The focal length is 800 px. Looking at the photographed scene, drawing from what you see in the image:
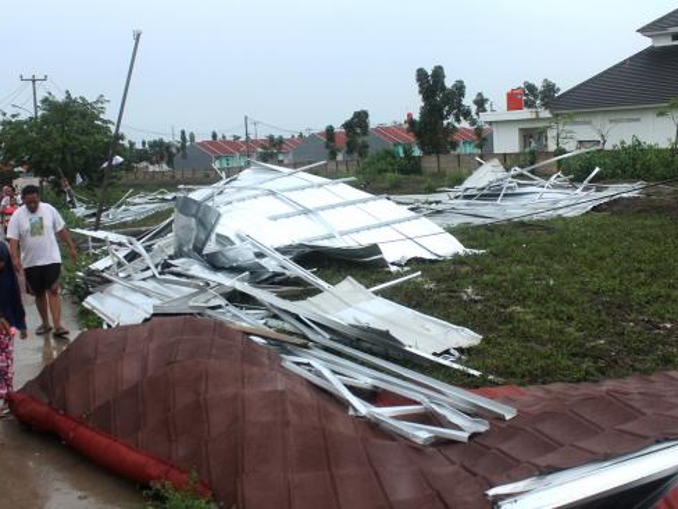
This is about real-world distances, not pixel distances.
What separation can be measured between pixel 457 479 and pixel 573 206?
14639mm

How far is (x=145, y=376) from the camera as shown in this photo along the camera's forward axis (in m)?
4.92

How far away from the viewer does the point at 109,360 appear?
5.20 metres

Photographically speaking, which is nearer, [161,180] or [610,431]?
[610,431]

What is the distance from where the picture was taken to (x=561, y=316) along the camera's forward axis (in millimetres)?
7870

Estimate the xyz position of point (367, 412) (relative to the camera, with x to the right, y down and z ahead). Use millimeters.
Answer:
(164, 907, 4580)

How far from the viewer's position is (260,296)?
722 cm

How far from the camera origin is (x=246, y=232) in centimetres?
1139

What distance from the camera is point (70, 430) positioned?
508 cm

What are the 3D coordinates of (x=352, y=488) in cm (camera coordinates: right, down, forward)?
(7, 115, 393)

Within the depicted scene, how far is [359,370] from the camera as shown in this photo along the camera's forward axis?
5.43m

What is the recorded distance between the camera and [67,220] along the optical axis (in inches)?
754

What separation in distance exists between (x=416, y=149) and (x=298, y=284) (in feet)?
136

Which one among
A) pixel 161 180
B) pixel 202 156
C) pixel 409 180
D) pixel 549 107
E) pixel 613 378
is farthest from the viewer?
pixel 202 156

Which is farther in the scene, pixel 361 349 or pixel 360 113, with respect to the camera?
pixel 360 113

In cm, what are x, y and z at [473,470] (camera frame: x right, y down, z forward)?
(69, 111, 409)

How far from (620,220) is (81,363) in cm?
1222

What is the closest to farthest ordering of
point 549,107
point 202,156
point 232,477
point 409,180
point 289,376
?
1. point 232,477
2. point 289,376
3. point 409,180
4. point 549,107
5. point 202,156

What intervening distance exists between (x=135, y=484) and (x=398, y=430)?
1.57m

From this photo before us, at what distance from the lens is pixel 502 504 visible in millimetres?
3457

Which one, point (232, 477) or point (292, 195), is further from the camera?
point (292, 195)

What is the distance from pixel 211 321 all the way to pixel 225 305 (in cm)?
212

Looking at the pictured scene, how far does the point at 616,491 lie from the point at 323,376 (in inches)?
92.2
